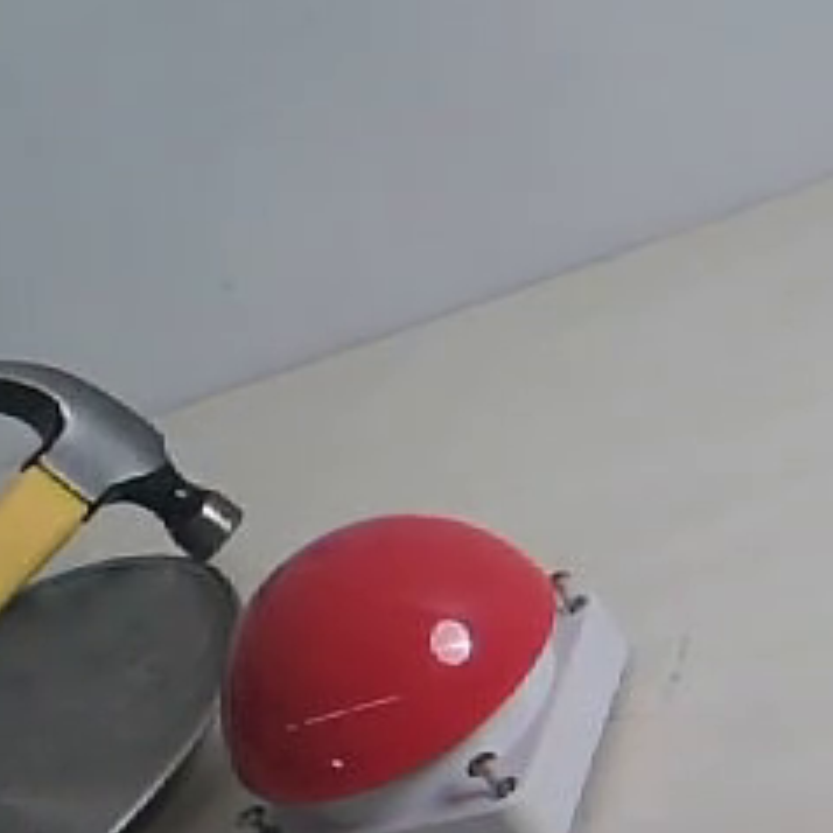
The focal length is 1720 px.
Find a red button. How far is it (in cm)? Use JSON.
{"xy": [400, 628], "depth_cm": 41.1}
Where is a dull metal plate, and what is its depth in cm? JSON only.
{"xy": [50, 740], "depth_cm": 59.1}
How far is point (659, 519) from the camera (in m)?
0.531
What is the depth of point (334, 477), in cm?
65.9
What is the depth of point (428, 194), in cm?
70.6
